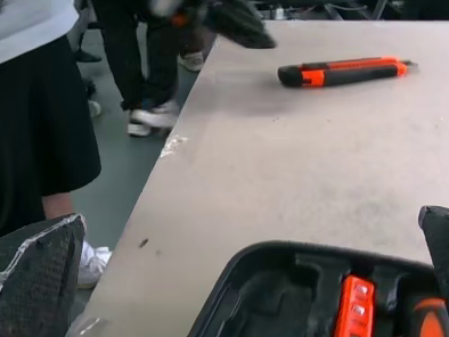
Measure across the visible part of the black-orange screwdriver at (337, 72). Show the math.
Real span ~ 14.5 cm
Endpoints: (279, 78), (413, 66)
Apparent span = sqrt((413 - 279)**2 + (78 - 66)**2) = 135 px
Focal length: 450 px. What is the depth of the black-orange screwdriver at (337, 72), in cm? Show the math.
Distance = focal length * real span / apparent span = 450 * 14.5 / 135 = 48.3 cm
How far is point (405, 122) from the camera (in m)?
0.394
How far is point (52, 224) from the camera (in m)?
0.085
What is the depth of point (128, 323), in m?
0.263
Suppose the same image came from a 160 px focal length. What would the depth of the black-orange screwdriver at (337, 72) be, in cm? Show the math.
Distance = focal length * real span / apparent span = 160 * 14.5 / 135 = 17.2 cm
